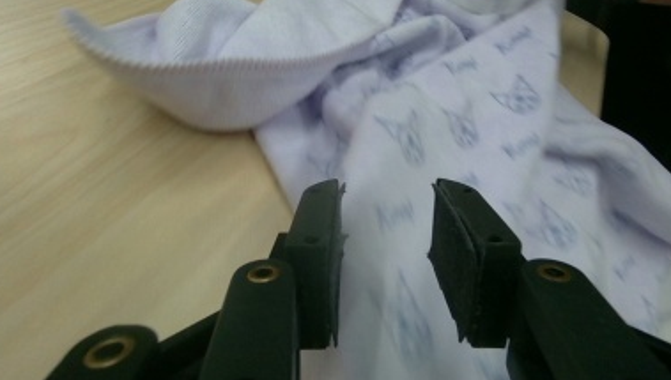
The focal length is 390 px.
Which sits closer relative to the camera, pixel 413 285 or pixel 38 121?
pixel 413 285

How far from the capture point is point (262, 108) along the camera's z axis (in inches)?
7.17

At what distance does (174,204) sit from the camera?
165 mm

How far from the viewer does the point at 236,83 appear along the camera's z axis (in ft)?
0.537

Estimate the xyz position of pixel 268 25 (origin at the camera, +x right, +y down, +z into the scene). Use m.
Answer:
(-0.035, -0.086, 0.201)

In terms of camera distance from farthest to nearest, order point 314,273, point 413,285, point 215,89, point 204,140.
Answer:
point 204,140 > point 215,89 > point 413,285 > point 314,273

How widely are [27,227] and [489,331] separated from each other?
0.161 metres

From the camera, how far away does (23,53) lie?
19.3 centimetres

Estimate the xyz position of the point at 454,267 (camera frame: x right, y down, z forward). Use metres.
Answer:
(0.027, 0.018, 0.086)

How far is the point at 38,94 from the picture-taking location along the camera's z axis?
0.181 metres

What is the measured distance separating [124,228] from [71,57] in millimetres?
107

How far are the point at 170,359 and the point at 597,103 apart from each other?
1.163ft

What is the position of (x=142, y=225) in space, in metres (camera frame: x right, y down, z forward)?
(-0.077, 0.014, 0.157)

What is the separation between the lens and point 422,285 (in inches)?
5.44

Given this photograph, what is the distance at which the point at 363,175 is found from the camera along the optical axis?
0.529 feet

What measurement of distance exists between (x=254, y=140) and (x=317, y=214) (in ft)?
0.390

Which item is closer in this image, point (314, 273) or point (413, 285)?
point (314, 273)

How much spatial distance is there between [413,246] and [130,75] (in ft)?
0.396

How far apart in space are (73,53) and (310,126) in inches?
5.00

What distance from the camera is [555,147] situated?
0.215 m

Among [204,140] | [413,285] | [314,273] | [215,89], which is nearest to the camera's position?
[314,273]

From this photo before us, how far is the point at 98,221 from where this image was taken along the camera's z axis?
153mm

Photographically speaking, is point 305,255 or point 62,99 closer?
point 305,255
